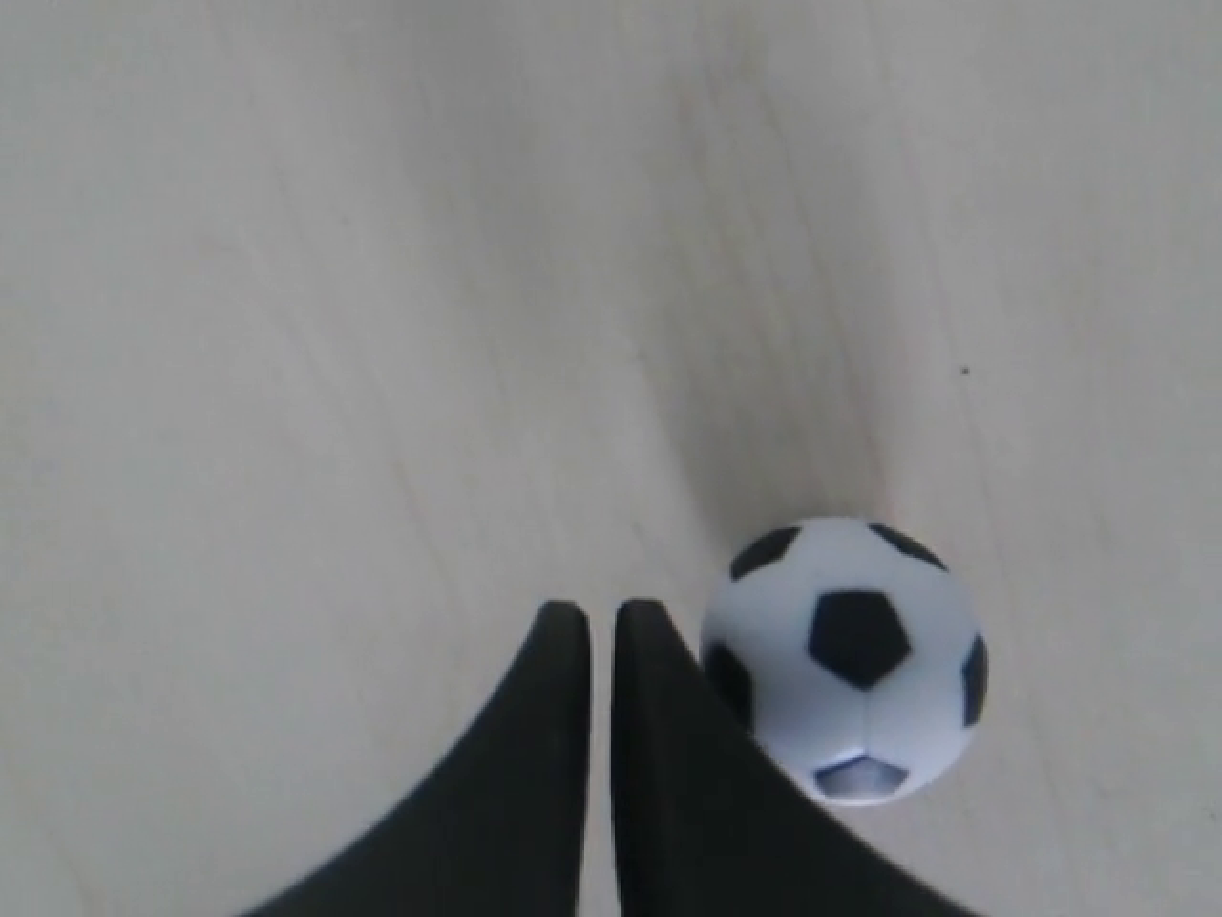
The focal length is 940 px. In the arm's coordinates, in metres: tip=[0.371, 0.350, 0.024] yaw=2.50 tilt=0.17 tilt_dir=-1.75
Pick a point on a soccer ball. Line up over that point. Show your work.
Soccer ball: at (842, 644)
Where the gripper would land: (611, 610)
Offset right in the picture: about 0.028 m
Offset up in the picture: about 0.011 m (measured in the arm's xy plane; from this camera angle, the point appears below the landing spot)
Picture right, in the arm's axes = (cos(yaw), sin(yaw)) = (cos(2.50), sin(2.50)) = (-0.801, 0.598)
Picture up, in the arm's axes = (-sin(yaw), cos(yaw)) = (-0.598, -0.801)
Move = offset right * picture right + offset up * picture up = 0.028 * (-0.801, 0.598) + 0.011 * (-0.598, -0.801) = (-0.029, 0.008) m
Goal = tip + move = (0.371, 0.350) + (-0.029, 0.008) = (0.342, 0.358) m
Length of the move = sqrt((-0.029)^2 + 0.008^2) = 0.030 m
Already lined up (within 0.02 m)? 0.030 >= 0.02, so no
